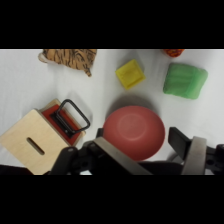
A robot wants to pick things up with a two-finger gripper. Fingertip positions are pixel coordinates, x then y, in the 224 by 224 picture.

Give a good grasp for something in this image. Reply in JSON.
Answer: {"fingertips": [[117, 83], [142, 66]]}

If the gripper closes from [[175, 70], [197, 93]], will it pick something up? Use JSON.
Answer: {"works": false, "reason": "slips"}

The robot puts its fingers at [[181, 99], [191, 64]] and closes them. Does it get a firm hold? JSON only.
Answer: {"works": true}

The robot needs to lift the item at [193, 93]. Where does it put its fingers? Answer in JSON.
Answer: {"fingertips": [[177, 98], [194, 65]]}

